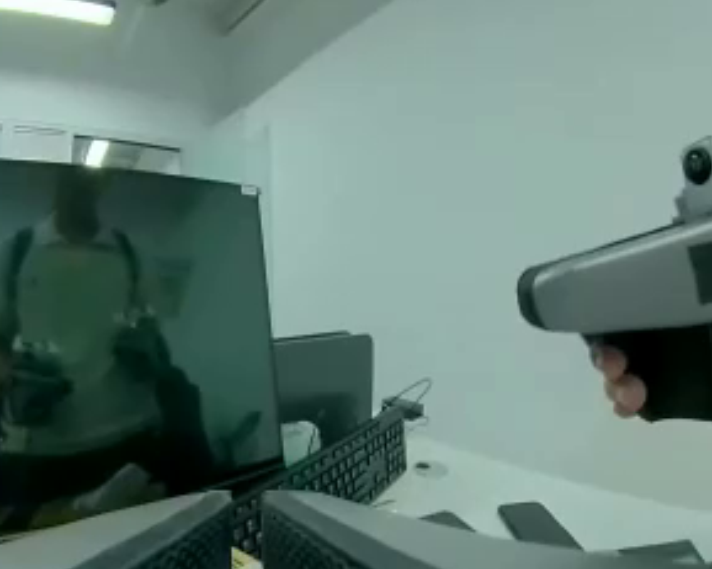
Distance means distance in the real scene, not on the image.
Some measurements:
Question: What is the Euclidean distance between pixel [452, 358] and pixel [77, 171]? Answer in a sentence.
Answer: The distance of pixel [452, 358] from pixel [77, 171] is about 1.48 meters.

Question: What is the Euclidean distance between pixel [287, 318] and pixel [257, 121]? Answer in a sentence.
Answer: The distance of pixel [287, 318] from pixel [257, 121] is about 1.43 meters.

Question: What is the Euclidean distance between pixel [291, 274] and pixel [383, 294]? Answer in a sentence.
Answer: The distance of pixel [291, 274] from pixel [383, 294] is about 0.65 meters.

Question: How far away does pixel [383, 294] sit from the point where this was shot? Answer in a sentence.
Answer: The photo places pixel [383, 294] at a depth of 1.78 meters.

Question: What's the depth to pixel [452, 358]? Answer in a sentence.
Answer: The range from the camera to pixel [452, 358] is 1.55 meters.

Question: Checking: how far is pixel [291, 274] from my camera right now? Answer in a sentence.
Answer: From where the picture was taken, pixel [291, 274] is about 2.19 meters away.

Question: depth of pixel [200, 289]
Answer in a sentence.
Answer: From where the picture was taken, pixel [200, 289] is about 0.37 meters away.

